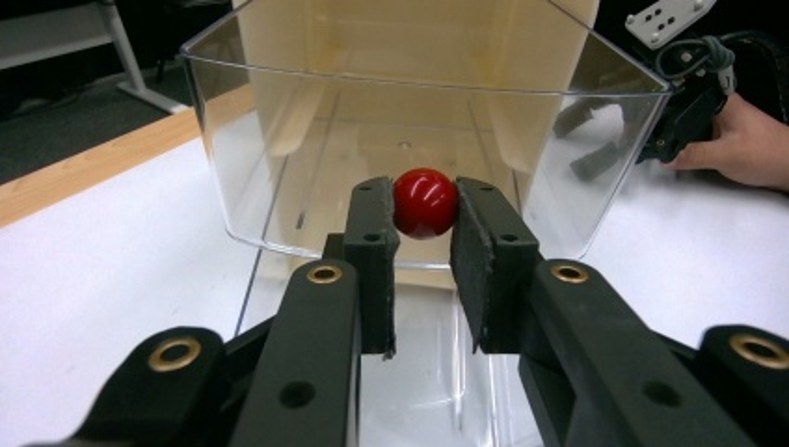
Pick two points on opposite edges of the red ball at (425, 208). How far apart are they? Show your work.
Physical span ≈ 1.8 cm
Edges: (425, 168), (425, 237)
Apparent span = 237 - 168 = 69 px
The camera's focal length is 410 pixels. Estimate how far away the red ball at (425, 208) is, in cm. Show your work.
Depth = focal length * physical span / apparent span = 410 * 1.8 / 69 = 10.7 cm
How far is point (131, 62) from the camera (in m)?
1.787
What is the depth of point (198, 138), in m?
0.392
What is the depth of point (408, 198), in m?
0.105
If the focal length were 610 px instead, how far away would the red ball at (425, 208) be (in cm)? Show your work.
Depth = focal length * physical span / apparent span = 610 * 1.8 / 69 = 15.9 cm
